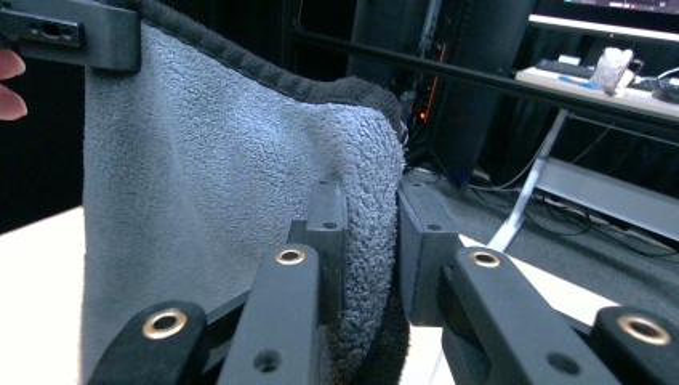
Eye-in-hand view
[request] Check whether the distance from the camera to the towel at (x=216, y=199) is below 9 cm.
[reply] nope
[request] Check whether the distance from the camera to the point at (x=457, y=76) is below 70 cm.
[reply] nope
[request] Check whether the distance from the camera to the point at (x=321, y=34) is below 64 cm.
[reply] nope
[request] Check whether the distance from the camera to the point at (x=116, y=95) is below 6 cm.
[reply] nope
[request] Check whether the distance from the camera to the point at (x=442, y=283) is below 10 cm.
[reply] yep
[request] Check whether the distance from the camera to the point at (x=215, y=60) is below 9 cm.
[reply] nope
